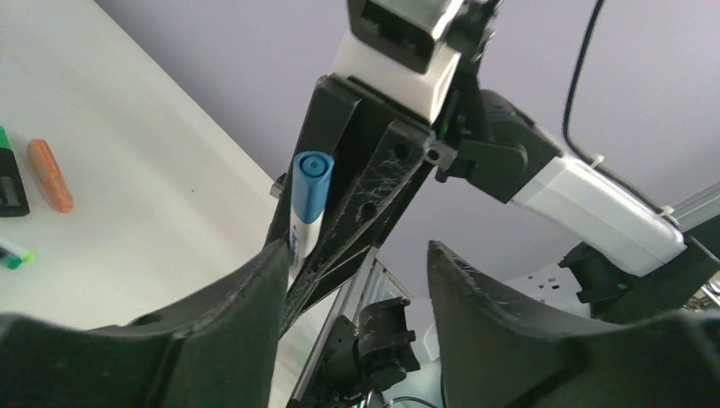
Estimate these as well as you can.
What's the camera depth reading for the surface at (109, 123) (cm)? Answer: ~49.5 centimetres
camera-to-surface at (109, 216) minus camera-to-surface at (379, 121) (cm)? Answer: ~23.6 centimetres
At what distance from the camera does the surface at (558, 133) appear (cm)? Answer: ~61.3 centimetres
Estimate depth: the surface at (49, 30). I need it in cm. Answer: ~52.0 centimetres
